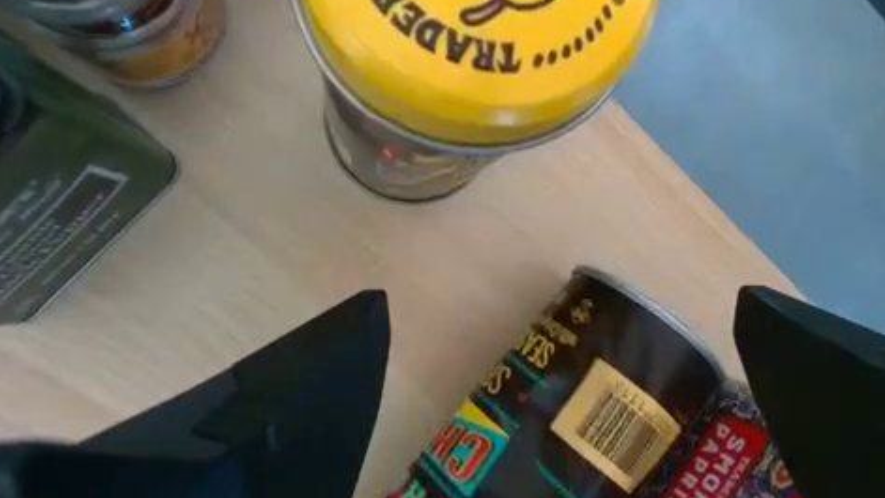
Operator: With one ping from a sonar on the camera, would it pick up the echo off the upright yellow-lidded jar seen at (470, 12) after the one off the dark jar seen at (613, 427)?
Robot: No.
Operator: Scanning upward from the bottom edge of the image, which of the dark jar seen at (613, 427) or the upright yellow-lidded jar seen at (470, 12) do you hit first?
Robot: The dark jar.
Operator: If the arm drove the camera straight at either of the upright yellow-lidded jar seen at (470, 12) or the dark jar seen at (613, 427) at the same speed, which would leave more time to stop before impact?
Robot: The dark jar.
Operator: A robot computes the horizontal offset from the upright yellow-lidded jar seen at (470, 12) to the dark jar seen at (613, 427) in image pixels, with x increasing rightward. Is that offset negative or positive?
Robot: Positive.
Operator: A person stands opposite the camera, facing it. Is 'reach right from the upright yellow-lidded jar seen at (470, 12)' the right advice for getting the dark jar seen at (613, 427)?
Robot: No.
